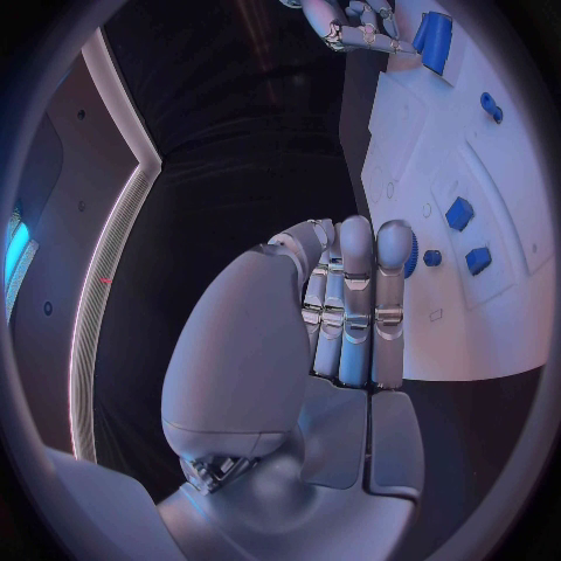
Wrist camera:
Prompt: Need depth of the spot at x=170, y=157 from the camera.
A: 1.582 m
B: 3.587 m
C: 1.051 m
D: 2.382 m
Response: C

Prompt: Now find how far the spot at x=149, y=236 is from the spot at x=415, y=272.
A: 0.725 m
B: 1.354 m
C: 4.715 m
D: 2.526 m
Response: B

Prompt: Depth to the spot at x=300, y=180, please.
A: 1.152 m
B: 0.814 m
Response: B

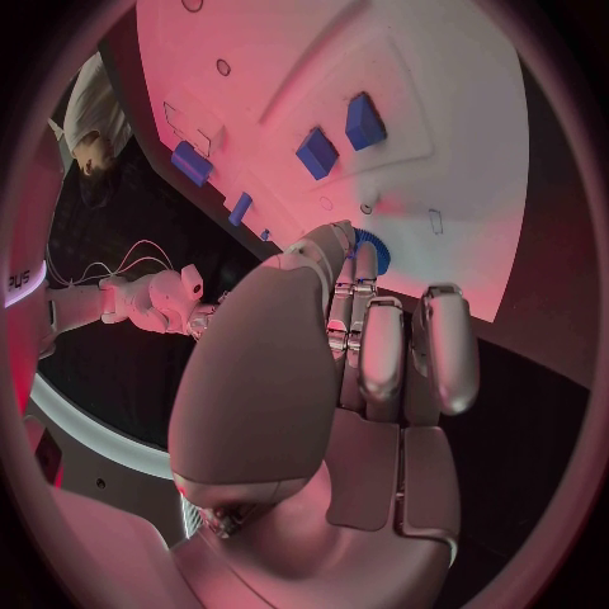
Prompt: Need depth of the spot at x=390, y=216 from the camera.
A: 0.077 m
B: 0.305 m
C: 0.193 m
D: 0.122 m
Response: D

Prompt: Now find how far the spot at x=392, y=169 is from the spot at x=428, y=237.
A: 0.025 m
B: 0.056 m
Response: B

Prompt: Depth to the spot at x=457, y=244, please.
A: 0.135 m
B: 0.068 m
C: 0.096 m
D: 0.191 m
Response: C

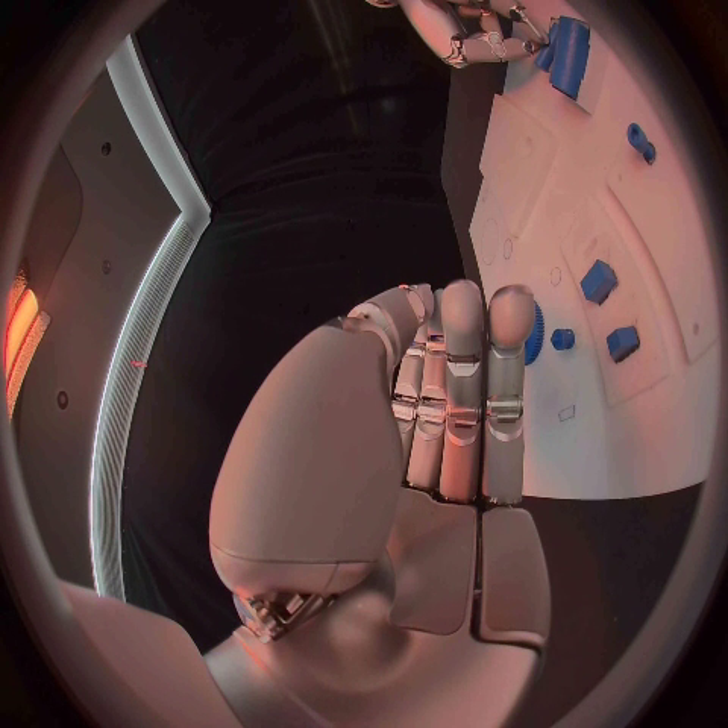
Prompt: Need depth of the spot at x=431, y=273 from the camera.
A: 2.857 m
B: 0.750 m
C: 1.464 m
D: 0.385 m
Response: B

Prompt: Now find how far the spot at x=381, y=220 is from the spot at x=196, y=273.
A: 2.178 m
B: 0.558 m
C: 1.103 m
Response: C

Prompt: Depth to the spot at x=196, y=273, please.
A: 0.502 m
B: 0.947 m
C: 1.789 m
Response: B

